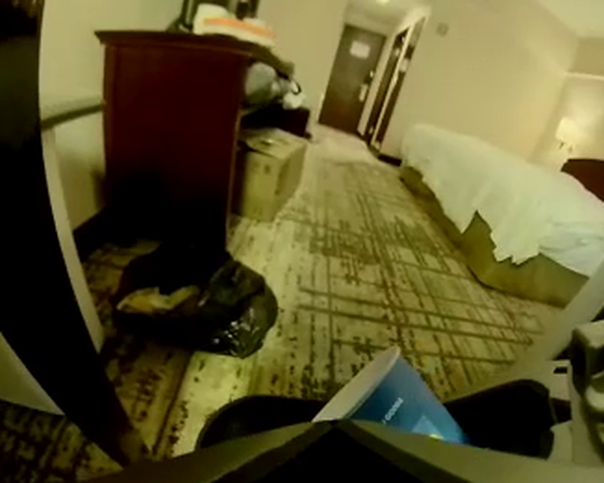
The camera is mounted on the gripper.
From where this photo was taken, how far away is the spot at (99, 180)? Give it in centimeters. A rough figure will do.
85 cm
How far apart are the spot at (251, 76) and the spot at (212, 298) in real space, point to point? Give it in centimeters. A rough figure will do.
57 cm
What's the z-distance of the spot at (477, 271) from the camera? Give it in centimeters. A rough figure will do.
131 cm
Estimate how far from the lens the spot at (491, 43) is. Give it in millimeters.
2761 mm
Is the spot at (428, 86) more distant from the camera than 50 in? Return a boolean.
true
